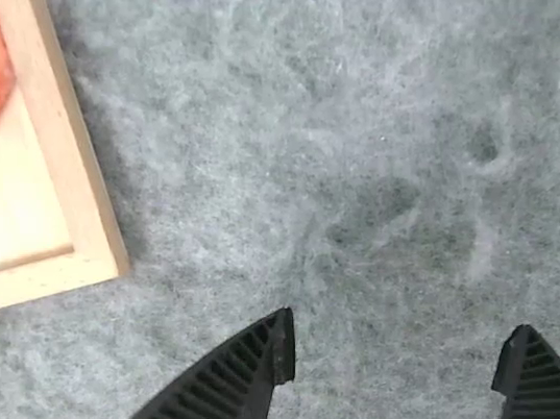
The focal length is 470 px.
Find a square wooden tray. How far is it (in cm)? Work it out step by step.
Position in the image: (54, 242)
Endpoints: (57, 38), (57, 292)
Size in the image = 292 - 38 = 254 px
Actual size ~ 6.9 cm
Distance from the camera = focal length * actual size / size in the image = 470 * 6.9 / 254 = 12.8 cm
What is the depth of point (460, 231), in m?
0.14
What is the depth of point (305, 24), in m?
0.13
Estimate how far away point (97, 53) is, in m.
0.13
